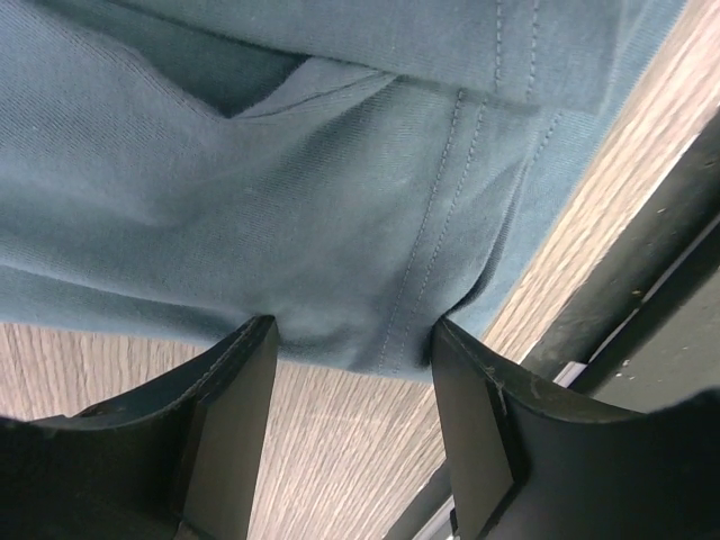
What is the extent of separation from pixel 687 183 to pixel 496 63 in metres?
0.099

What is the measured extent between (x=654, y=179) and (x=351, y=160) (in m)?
0.088

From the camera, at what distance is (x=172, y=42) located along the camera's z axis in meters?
0.097

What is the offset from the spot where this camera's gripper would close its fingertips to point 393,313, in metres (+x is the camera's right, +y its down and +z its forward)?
(0.014, -0.005, -0.006)

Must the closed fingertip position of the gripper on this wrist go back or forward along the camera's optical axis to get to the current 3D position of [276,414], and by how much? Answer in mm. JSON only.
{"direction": "forward", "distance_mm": 34}

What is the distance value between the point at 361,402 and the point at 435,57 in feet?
0.437

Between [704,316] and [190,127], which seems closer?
[190,127]

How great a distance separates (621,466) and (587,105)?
0.086 metres

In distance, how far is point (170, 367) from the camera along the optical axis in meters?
0.163

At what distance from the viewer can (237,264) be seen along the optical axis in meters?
0.128

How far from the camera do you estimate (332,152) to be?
112 millimetres

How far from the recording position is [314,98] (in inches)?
4.01

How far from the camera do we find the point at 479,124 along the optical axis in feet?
0.355

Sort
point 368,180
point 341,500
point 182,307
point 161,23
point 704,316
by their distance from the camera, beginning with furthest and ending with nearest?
point 341,500, point 704,316, point 182,307, point 368,180, point 161,23

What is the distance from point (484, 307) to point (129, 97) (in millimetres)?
116

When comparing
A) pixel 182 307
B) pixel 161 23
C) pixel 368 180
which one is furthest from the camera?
pixel 182 307

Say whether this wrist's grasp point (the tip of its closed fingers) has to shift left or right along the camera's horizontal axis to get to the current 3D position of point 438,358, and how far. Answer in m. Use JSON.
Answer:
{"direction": "right", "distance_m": 0.026}

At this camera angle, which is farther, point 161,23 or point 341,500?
point 341,500

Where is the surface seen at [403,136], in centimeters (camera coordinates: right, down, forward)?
(1.1, -3.4, 11.0)

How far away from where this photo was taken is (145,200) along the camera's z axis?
0.113 m

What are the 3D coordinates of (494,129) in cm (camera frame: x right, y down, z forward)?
(3.3, -3.5, 10.9)

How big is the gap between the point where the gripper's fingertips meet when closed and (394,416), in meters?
0.062

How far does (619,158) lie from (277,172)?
94 millimetres

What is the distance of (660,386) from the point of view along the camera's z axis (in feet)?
0.606

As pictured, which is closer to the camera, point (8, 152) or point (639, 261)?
point (8, 152)

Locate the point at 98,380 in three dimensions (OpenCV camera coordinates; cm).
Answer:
(-9.9, 4.1, 16.4)

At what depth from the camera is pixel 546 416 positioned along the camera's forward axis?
0.205 ft
